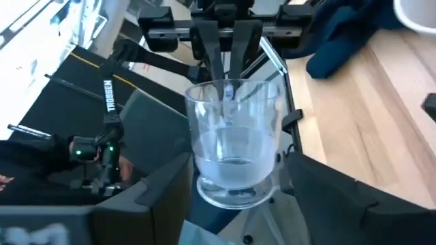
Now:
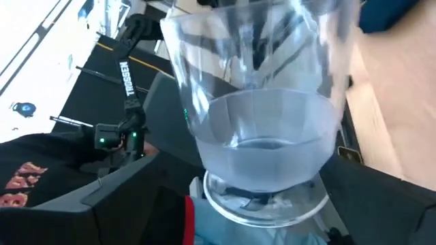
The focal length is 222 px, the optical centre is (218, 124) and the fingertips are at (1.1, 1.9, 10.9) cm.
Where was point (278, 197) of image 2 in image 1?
[243, 191]
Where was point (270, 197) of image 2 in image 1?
[239, 191]
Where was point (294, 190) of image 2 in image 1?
[252, 188]
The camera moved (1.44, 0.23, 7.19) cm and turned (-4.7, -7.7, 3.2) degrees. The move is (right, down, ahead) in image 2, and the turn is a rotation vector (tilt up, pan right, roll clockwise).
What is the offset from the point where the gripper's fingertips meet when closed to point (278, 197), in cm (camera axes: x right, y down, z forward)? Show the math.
Match in image 1: (243, 191)
Lens distortion: small
With the camera's turn undone = (243, 191) rotated by (4.7, 7.7, -3.2) degrees = (276, 171)
Parallax in y = 171 - 197 = -26 px
Pixels from centre = 171 - 124 = 47 px
Depth = (focal length · move down - pixels from centre · move ahead) / parallax = (222 · 0.23 - 47 · 7.19) / (-26) = (51.06 - 337.93) / (-26) = -286.87 / (-26) = 11.0 cm
Right of the camera = (x - centre x) · depth / focal length = (278 - 218) · 11.0 / 222 = 3.0 cm
Down from the camera = (y - centre y) · depth / focal length = (197 - 124) · 11.0 / 222 = 3.6 cm
From the fingertips = (right, down, depth) - fingertips = (3.0, 3.6, 11.0) - (1.1, 1.9, 10.9) = (1.9, 1.7, 0.1) cm
Between the fingers? maybe
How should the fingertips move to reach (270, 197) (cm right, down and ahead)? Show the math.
Match in image 1: (239, 191)
Lens distortion: small
With the camera's turn undone = (239, 191) rotated by (4.7, 7.7, -3.2) degrees = (272, 171)
Parallax in y = 171 - 197 = -26 px
Pixels from centre = 171 - 124 = 47 px
Depth = (focal length · move down - pixels from centre · move ahead) / parallax = (222 · 0.23 - 47 · 7.19) / (-26) = (51.06 - 337.93) / (-26) = -286.87 / (-26) = 11.0 cm
Right of the camera = (x - centre x) · depth / focal length = (270 - 218) · 11.0 / 222 = 2.6 cm
Down from the camera = (y - centre y) · depth / focal length = (197 - 124) · 11.0 / 222 = 3.6 cm
From the fingertips = (right, down, depth) - fingertips = (2.6, 3.6, 11.0) - (1.1, 1.9, 10.9) = (1.5, 1.7, 0.1) cm
Between the fingers? maybe
